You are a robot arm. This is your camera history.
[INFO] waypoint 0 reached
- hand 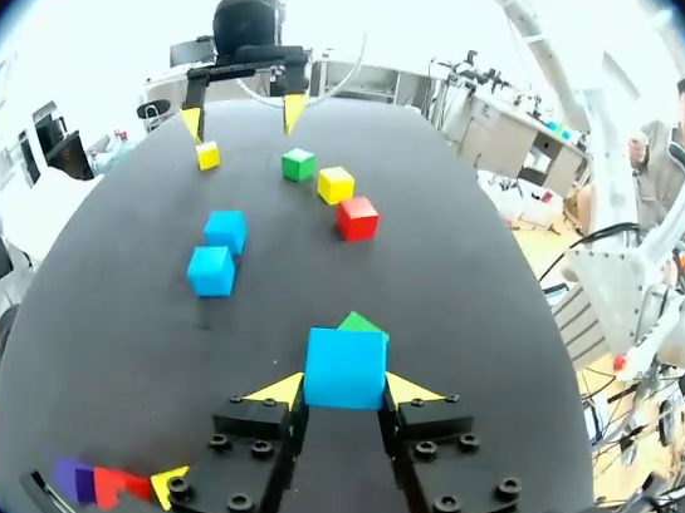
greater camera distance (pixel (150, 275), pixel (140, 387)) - Pixel (150, 275).
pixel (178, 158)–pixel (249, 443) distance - 456 millimeters.
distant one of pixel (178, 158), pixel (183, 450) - Pixel (178, 158).
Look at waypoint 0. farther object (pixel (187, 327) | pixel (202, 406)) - Pixel (187, 327).
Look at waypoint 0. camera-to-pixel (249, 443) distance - 59 millimeters.
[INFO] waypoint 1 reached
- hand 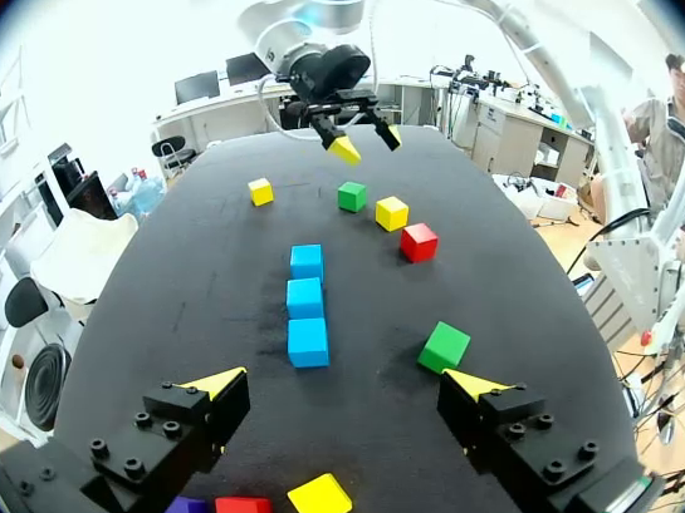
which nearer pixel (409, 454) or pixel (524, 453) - Pixel (524, 453).
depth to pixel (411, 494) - 127 millimeters.
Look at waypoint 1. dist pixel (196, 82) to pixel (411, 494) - 3559 millimeters.
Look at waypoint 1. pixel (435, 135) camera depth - 647 millimeters.
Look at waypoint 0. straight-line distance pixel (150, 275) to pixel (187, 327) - 79 millimeters.
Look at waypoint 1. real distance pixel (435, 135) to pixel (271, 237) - 558 millimeters.
